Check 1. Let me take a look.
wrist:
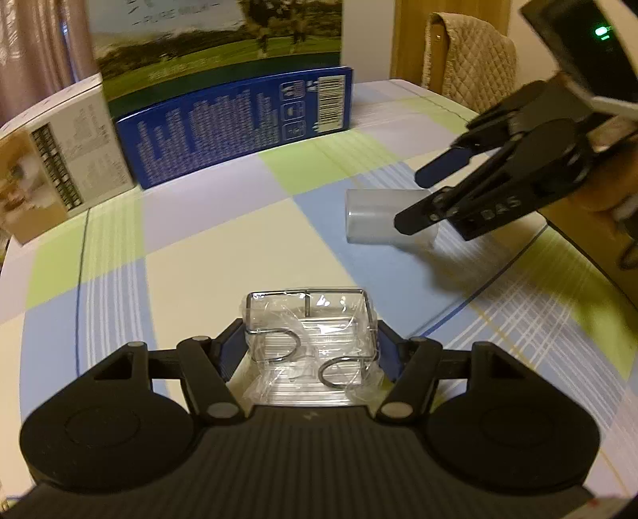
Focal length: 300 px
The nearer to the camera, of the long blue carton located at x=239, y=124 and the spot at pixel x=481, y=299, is the spot at pixel x=481, y=299.
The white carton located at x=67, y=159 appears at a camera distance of 222 mm.
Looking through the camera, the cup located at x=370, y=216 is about 217 mm away.
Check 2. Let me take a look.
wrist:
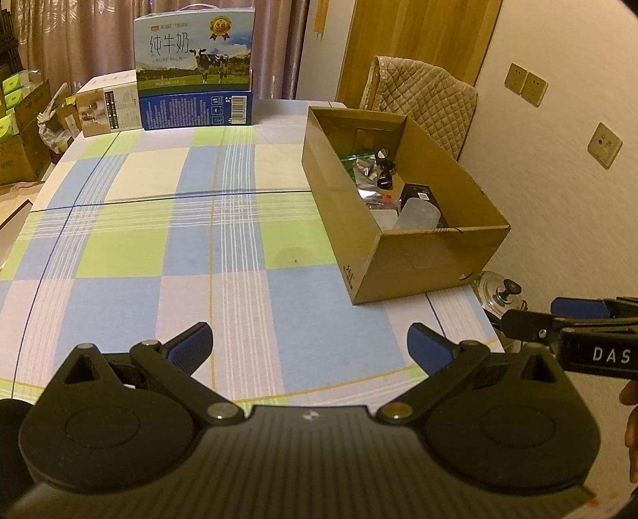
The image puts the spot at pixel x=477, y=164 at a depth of 905 mm.
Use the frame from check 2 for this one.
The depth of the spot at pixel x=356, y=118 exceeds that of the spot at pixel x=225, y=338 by 198 mm.
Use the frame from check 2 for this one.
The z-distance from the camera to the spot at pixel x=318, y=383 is 303 mm.
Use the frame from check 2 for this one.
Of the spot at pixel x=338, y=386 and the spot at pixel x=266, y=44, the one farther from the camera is the spot at pixel x=266, y=44.
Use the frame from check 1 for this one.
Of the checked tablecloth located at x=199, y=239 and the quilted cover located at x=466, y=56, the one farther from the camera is the quilted cover.
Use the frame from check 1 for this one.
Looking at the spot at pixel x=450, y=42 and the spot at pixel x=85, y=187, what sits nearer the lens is the spot at pixel x=85, y=187.
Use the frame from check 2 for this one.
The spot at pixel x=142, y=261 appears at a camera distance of 375 mm.
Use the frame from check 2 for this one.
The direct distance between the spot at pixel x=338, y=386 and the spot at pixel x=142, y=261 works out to 309 mm.
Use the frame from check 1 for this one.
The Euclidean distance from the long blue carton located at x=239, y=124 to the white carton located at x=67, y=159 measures 197 mm.
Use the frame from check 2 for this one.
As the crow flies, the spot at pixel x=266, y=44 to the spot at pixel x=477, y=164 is 1204 mm.
